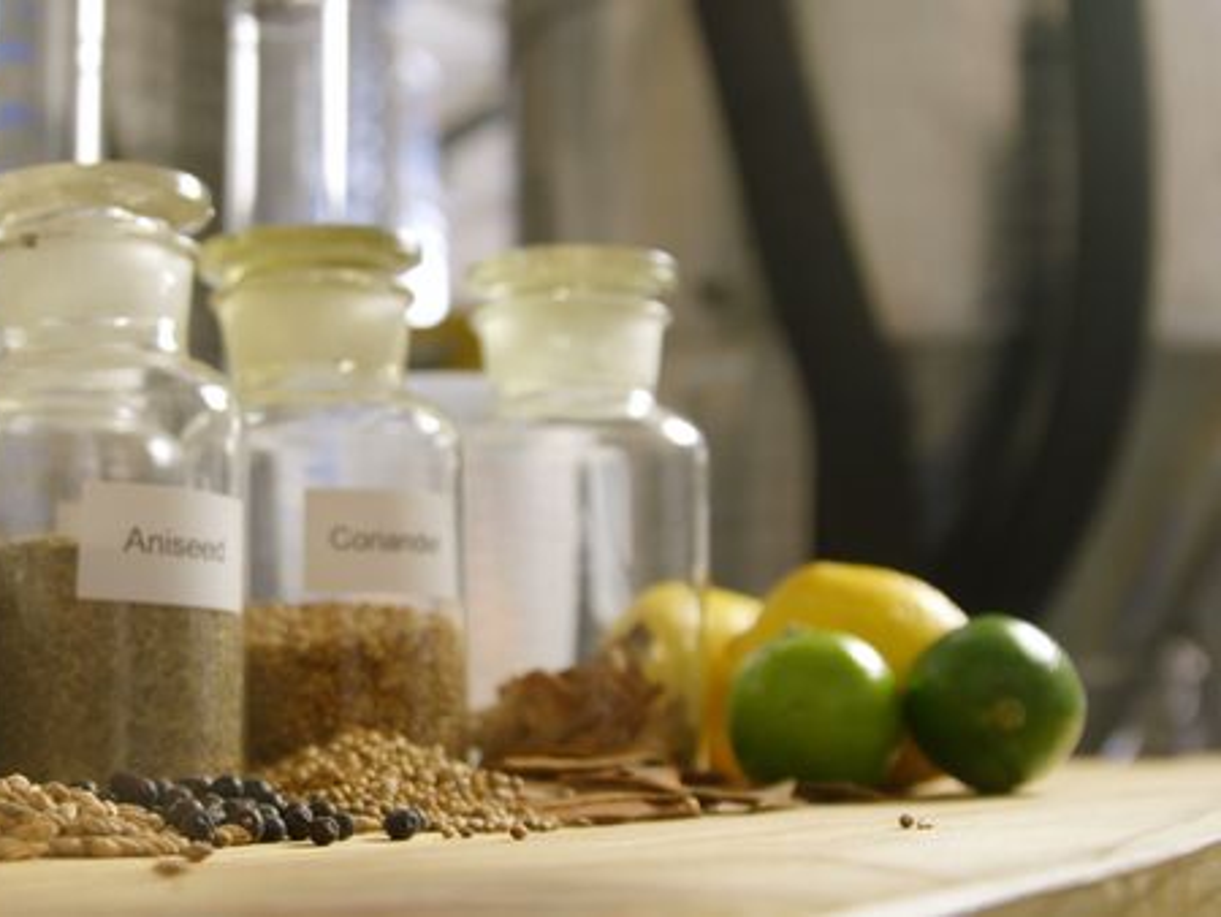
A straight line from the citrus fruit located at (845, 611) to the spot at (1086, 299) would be 12.5 inches long.
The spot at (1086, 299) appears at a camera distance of 52.6 inches.
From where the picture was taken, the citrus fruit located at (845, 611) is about 42.1 inches away.
